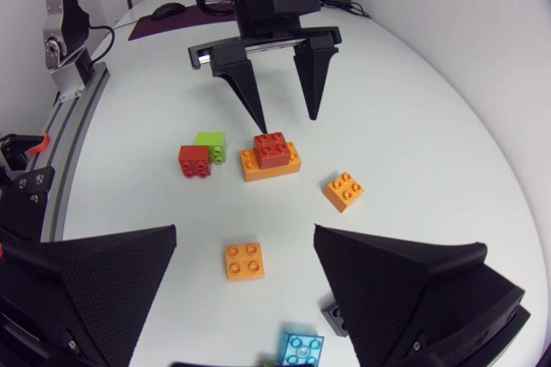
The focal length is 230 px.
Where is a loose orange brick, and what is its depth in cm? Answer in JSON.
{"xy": [244, 259], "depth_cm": 18.9}
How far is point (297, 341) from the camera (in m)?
0.149
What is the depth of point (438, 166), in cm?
27.2
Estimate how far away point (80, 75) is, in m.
0.296
